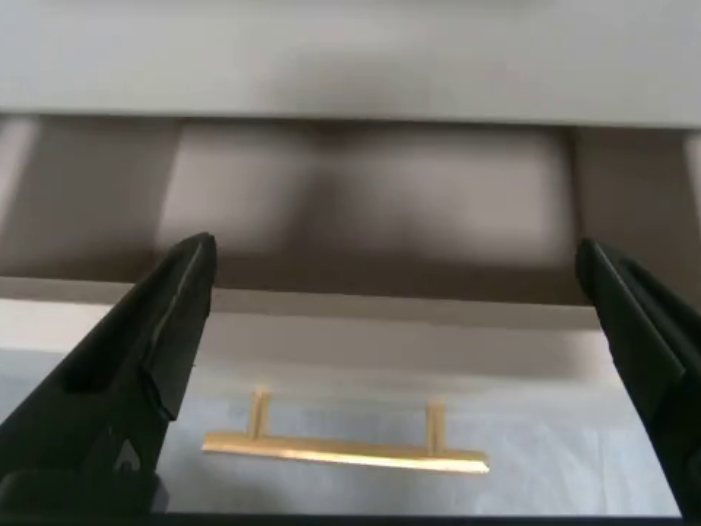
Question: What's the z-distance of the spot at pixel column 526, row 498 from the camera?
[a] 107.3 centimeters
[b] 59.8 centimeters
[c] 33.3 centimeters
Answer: b

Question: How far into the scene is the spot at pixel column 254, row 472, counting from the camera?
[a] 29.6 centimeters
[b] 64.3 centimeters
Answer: b

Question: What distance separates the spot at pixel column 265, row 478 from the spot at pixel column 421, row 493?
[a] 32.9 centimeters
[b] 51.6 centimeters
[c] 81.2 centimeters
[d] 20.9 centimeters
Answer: d

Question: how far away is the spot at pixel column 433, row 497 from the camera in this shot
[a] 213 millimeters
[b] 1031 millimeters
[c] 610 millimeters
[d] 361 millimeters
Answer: c

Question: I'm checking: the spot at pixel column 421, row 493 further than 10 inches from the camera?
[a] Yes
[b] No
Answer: a

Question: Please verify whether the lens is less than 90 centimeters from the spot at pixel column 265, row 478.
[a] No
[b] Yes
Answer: b

